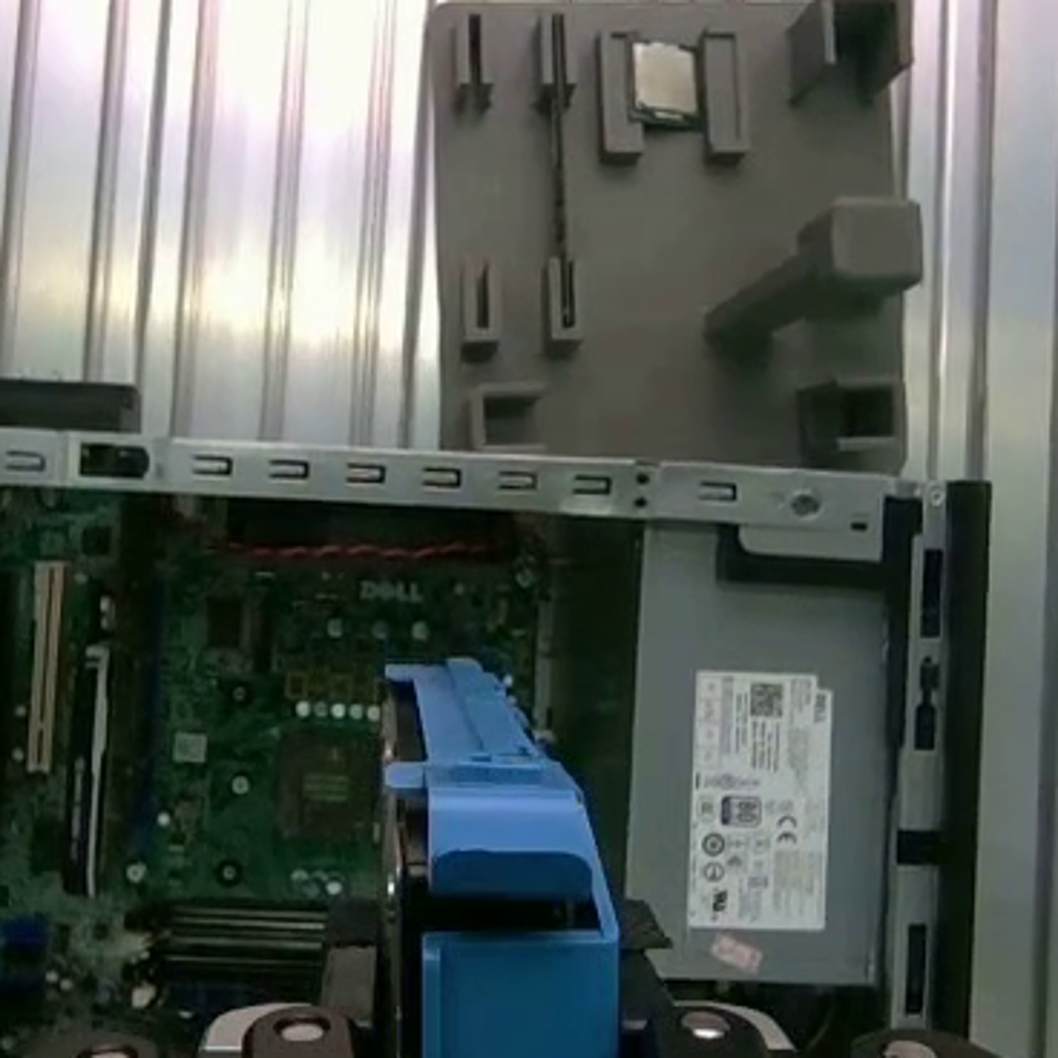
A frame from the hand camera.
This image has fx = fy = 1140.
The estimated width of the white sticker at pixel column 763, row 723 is 42 mm.
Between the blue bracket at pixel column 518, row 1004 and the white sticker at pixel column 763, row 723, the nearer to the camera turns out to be the blue bracket.
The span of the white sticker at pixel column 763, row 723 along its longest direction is 78 mm.
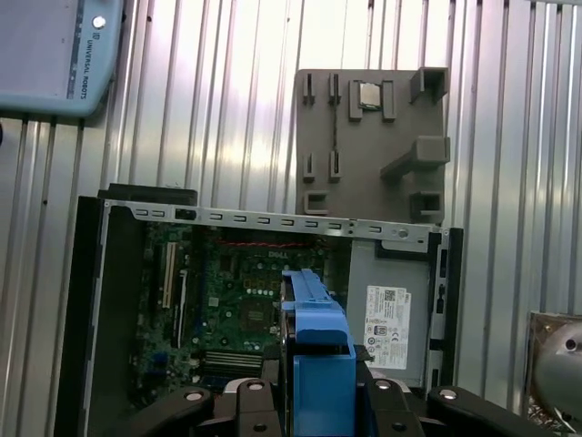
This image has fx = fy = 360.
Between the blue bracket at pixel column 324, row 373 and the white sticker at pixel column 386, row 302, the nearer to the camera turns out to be the blue bracket.
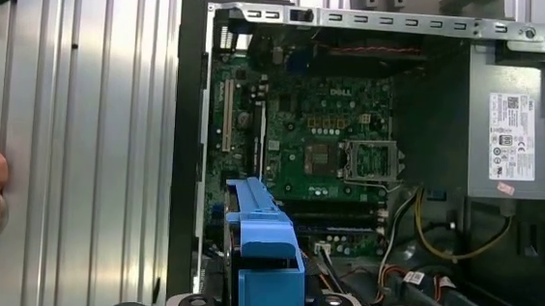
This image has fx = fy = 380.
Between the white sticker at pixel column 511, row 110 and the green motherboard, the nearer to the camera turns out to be the white sticker.
